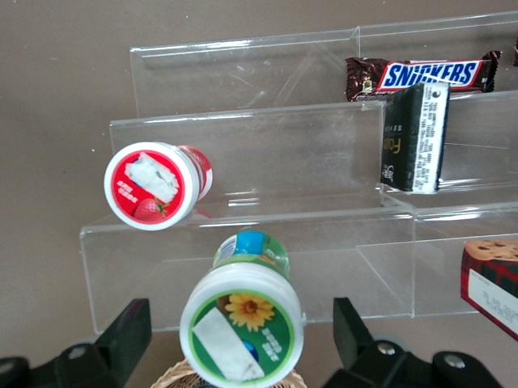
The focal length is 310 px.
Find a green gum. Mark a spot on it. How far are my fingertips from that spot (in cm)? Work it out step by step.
Where the fingertips would meet: pixel (243, 301), depth: about 15.5 cm
Green gum: pixel (243, 328), depth: about 13.1 cm
Forward = object depth - fingertip depth = 13.1 - 15.5 = -2.4 cm
Right of the fingertips: about 0.1 cm
Down from the fingertips: about 0.3 cm
Distance = sqrt(forward^2 + right^2 + down^2) = sqrt((-2.4)^2 + 0.1^2 + 0.3^2) = 2.4 cm
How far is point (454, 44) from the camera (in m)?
0.33
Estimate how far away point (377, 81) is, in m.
0.30
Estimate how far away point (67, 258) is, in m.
0.37
